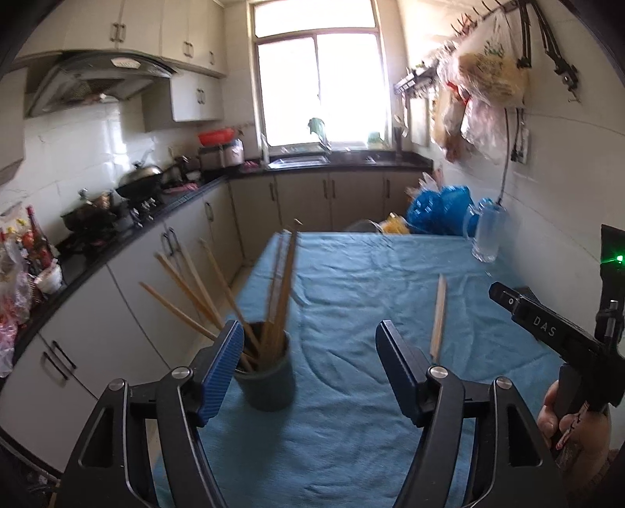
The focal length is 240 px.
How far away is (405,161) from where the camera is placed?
1.53 meters

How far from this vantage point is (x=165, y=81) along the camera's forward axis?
1.04m

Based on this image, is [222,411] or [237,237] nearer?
[222,411]

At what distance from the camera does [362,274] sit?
0.53 meters

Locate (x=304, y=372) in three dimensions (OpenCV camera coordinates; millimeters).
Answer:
(-9, 163, 327)

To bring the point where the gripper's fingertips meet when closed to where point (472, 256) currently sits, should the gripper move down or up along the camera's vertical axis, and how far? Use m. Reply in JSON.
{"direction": "up", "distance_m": 0.050}

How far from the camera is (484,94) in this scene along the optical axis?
44.2cm

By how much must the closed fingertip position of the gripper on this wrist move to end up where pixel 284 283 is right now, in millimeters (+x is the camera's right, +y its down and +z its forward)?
(-28, -10, 134)

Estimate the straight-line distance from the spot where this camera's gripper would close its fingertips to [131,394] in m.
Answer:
0.10

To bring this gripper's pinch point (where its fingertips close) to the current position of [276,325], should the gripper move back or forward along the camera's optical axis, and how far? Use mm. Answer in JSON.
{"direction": "forward", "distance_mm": 137}

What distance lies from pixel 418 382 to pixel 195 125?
7.782 ft

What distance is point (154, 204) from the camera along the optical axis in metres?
1.10

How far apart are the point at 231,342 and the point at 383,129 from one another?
219.9 centimetres

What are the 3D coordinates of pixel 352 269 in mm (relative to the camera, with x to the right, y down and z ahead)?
(98, 19, 556)

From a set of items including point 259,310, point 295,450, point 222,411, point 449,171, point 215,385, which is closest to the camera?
point 215,385

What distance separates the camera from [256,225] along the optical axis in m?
1.78

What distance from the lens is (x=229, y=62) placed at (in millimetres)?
1535

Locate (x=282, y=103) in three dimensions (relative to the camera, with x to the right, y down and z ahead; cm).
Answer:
(-25.6, -143.6, 183.7)

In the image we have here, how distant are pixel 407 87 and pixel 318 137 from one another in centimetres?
80.2

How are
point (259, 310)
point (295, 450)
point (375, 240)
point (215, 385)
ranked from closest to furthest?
point (215, 385) < point (295, 450) < point (259, 310) < point (375, 240)

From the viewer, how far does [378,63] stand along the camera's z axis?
1.50 metres

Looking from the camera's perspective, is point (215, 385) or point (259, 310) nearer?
point (215, 385)

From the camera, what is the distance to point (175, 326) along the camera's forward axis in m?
1.06

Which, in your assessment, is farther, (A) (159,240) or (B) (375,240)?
(A) (159,240)

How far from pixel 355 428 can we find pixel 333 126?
216.3 centimetres

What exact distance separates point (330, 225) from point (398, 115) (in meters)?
1.10

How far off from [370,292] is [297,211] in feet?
4.23
